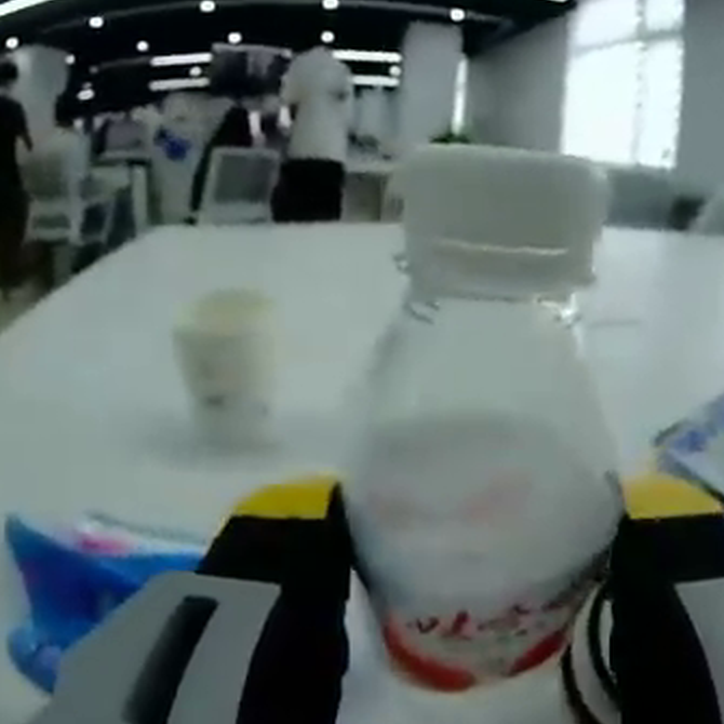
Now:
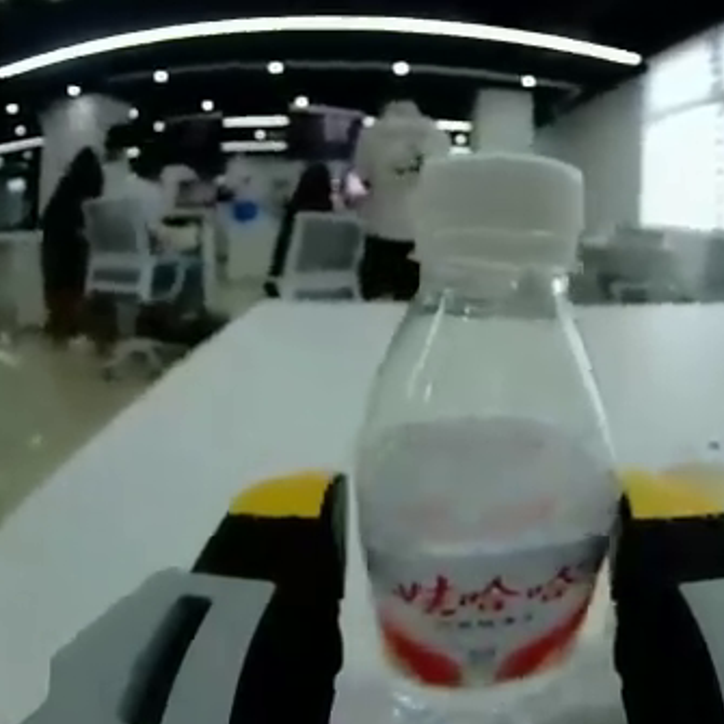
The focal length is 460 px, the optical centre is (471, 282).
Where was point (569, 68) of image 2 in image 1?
[498, 3]
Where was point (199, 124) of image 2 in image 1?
[130, 68]
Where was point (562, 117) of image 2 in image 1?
[490, 49]
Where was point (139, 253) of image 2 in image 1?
[71, 200]
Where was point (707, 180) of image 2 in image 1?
[626, 114]
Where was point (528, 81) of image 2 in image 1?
[457, 14]
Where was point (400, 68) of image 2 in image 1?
[330, 2]
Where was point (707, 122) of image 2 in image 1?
[629, 59]
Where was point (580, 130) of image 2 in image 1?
[507, 62]
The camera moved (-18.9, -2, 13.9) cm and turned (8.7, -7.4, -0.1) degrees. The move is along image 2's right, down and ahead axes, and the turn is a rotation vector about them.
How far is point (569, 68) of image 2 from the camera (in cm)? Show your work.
In image 1: (498, 3)
Lens distortion: too large to triangulate
Estimated depth ≈ 496.0 cm
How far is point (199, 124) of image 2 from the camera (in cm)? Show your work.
In image 1: (130, 68)
Lens distortion: too large to triangulate
Estimated depth ≈ 265.2 cm
